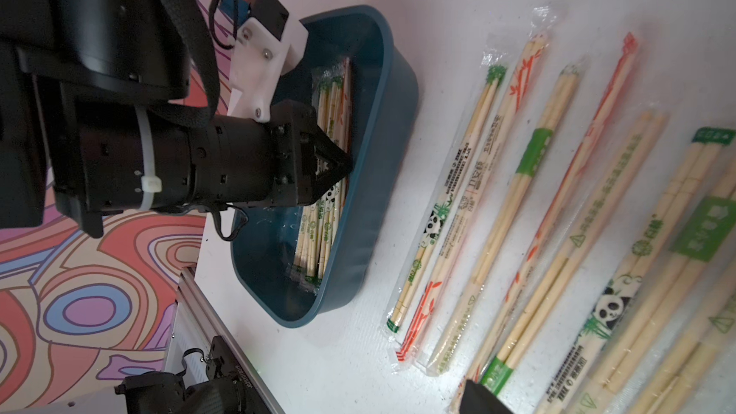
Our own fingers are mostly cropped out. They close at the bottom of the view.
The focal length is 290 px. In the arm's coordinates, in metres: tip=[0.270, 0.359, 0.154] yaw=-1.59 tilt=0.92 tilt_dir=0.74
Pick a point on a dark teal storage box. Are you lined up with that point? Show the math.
Dark teal storage box: at (350, 31)
Spot straight below the gripper: (478, 344)
Offset right in the picture ≈ -0.070 m
Offset up in the picture ≈ 0.227 m
Picture right, in the arm's axes = (cos(yaw), sin(yaw)) = (cos(-1.59), sin(-1.59)) = (-0.019, -1.000)
Picture up, in the arm's axes = (-sin(yaw), cos(yaw)) = (1.000, -0.019)
Move = offset right × picture right + offset up × picture up = -0.070 × (-0.019, -1.000) + 0.227 × (1.000, -0.019) = (0.228, 0.066) m
Target = tip + move = (0.270, 0.359) + (0.228, 0.066) = (0.498, 0.425) m
Distance to move = √(0.228² + 0.066²) = 0.237 m
Lined up (within 0.02 m)? 0.237 ≥ 0.02, so no
